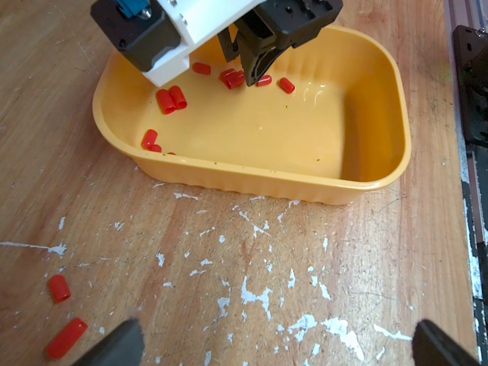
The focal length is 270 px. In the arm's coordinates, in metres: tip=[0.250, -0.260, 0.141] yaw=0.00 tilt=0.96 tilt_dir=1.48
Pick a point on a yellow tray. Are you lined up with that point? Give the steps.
Yellow tray: at (319, 145)
Where the gripper would land if lowered vertically: (251, 332)
Error right in the image ≈ 0.065 m
Error up in the image ≈ 0.161 m
Image right, in the arm's axes = (cos(yaw), sin(yaw)) = (cos(0.00), sin(0.00)) = (1.000, 0.000)
Image up, in the arm's axes = (-sin(yaw), cos(yaw)) = (0.000, 1.000)
Move = error right × image right + error up × image up = 0.065 × (1.000, 0.000) + 0.161 × (0.000, 1.000) = (0.065, 0.161) m
Target = tip + move = (0.250, -0.260) + (0.065, 0.161) = (0.315, -0.099) m
Length of the move = √(0.065² + 0.161²) = 0.174 m
Lined up (within 0.02 m)? 0.174 ≥ 0.02, so no
